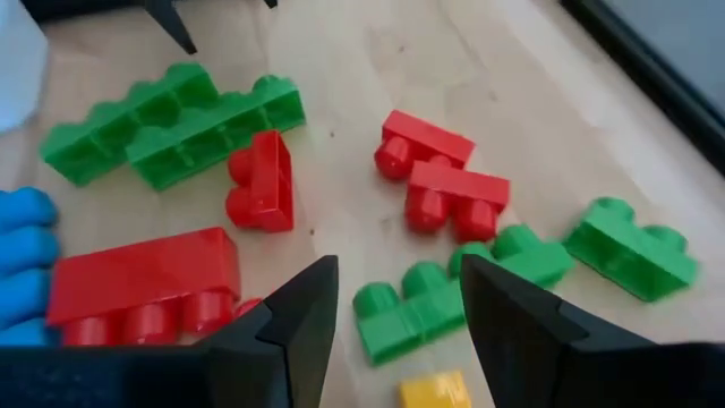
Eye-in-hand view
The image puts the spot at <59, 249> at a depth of 10 inches.
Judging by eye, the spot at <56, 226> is 10 inches from the camera.
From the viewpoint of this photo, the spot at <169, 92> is 11 inches away.
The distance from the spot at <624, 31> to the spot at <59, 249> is 19 inches.
